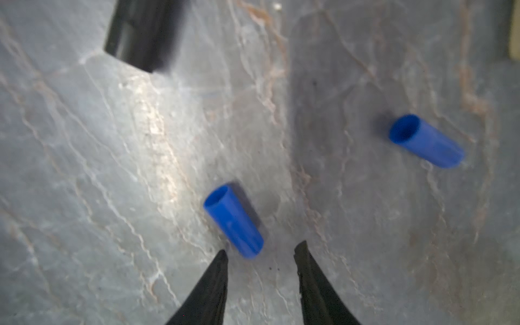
Input: Estimate depth: the blue cap seen at 412,133. Give it in centimeters. Number only.
Output: 8.1
Input: Give the two-axis move, ignoring depth, that centers the gripper on the blue cap seen at 412,133. Give it in centimeters.
Output: right by 6.8, then up by 6.0
